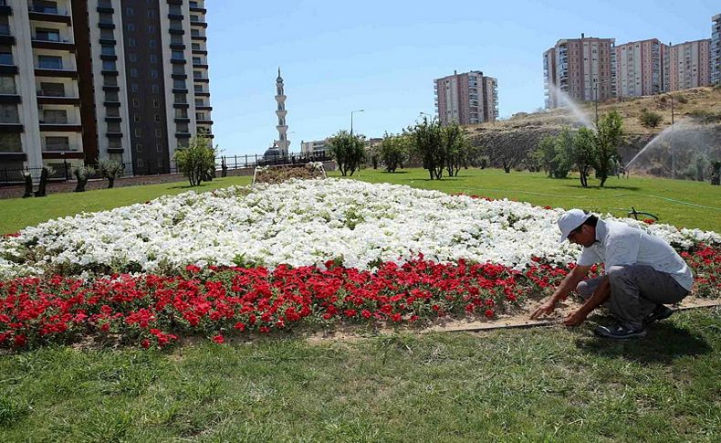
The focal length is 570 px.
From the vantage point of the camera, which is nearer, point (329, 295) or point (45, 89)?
point (329, 295)

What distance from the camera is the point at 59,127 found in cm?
5306

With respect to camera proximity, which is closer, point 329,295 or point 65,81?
point 329,295

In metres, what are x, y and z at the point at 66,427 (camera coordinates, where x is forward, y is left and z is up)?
(3.97, 2.06, -1.45)

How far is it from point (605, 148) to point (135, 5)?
63545mm

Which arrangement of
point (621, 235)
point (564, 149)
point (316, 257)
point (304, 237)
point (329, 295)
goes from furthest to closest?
1. point (564, 149)
2. point (304, 237)
3. point (316, 257)
4. point (329, 295)
5. point (621, 235)

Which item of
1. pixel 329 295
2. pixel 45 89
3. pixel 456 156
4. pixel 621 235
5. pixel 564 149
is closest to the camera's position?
pixel 621 235

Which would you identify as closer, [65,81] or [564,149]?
[564,149]

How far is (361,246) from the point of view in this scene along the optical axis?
9.34 metres

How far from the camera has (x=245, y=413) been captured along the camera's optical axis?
4.18 meters

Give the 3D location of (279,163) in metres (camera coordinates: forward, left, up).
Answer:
(58.97, 8.40, 6.07)

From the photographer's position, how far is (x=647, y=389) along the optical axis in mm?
4445

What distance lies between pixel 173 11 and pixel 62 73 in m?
25.3

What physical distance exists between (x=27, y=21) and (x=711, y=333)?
59277 millimetres

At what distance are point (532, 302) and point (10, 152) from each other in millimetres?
53791

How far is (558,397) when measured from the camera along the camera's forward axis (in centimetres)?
440

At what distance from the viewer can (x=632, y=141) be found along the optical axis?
74500 millimetres

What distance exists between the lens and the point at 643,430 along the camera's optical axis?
3.88 metres

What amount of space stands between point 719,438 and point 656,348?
1.65 metres

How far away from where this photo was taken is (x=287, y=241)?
10180 mm

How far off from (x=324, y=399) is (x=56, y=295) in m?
4.69

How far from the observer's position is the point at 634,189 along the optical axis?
1001 inches

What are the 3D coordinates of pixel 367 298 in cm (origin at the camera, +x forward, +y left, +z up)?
(663, -8, -90)
